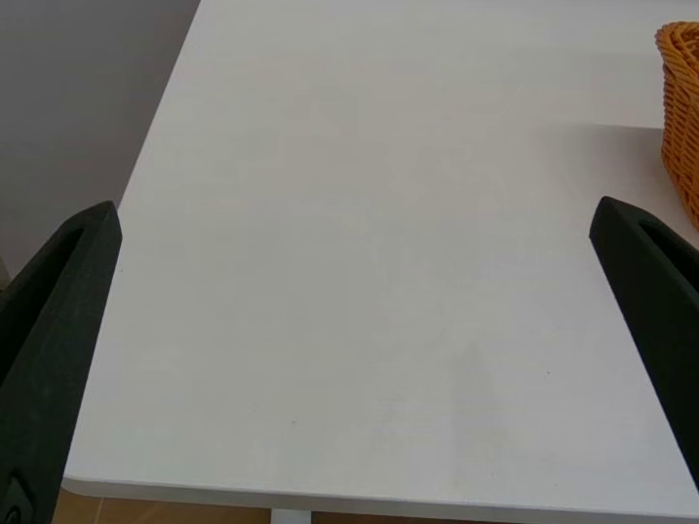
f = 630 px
What depth does the camera see the surface at [669, 457] at, in meters? Return JSON.
Answer:
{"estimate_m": 0.317}
Estimate the camera's range to the surface at [369, 413]. I need it in meters. Return JSON.
Answer:
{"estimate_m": 0.316}
Is the surface at [694, 339] less than 0.057 m away from where the picture was taken? Return JSON.
Answer:
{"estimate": false}
What's the camera's distance to the surface at [582, 171], in meters? Return JSON.
Answer:
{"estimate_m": 0.469}
Which is the closer of the two, the surface at [526, 451] or the surface at [641, 98]? Return JSON.
Answer:
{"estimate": "surface at [526, 451]"}
Find the depth of the surface at [532, 8]. I need it in meters. Return JSON.
Answer:
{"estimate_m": 0.650}
